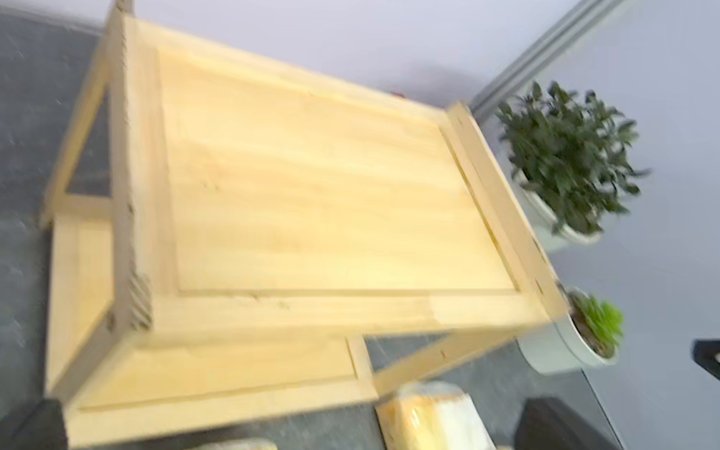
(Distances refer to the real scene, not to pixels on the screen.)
Compute the norm of the vector from the spot at (470, 60) to the spot at (289, 11).
Approx. 15.2 inches

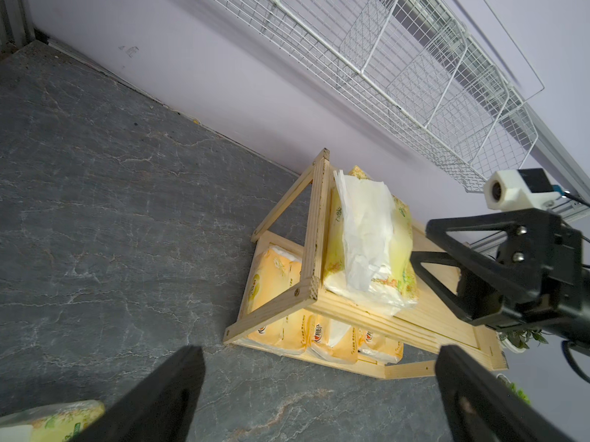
Compute the norm of the vector from the spot at (266, 424) to the spot at (409, 397).
Approx. 12.1 inches

